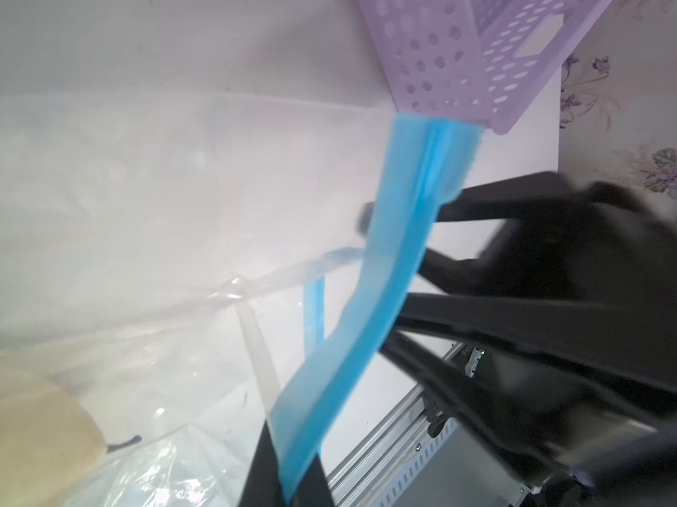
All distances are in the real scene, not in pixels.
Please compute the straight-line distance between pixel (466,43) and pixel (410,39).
about 40 mm

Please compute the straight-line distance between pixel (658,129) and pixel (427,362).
about 581 mm

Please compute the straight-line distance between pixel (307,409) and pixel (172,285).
about 149 mm

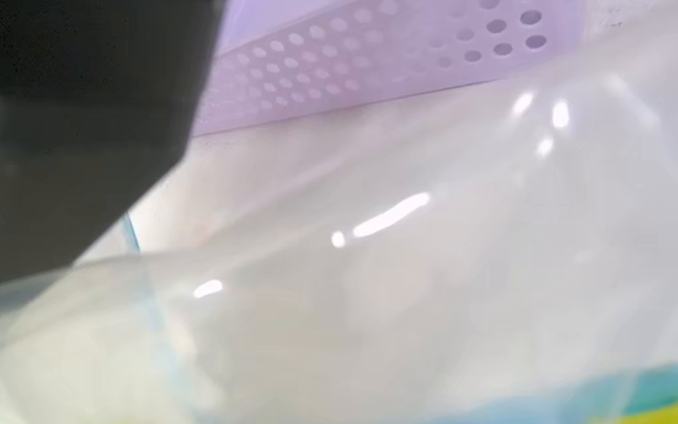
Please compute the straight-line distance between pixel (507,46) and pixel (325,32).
about 95 mm

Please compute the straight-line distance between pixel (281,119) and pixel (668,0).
about 222 mm

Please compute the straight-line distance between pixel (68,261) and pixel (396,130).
about 244 mm

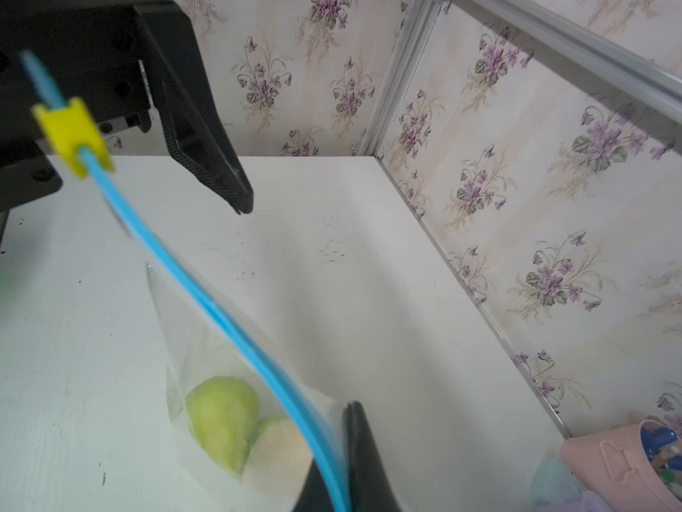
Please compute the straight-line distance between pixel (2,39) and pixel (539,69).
about 627 mm

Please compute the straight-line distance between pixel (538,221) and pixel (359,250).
about 325 mm

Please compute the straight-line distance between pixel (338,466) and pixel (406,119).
about 780 mm

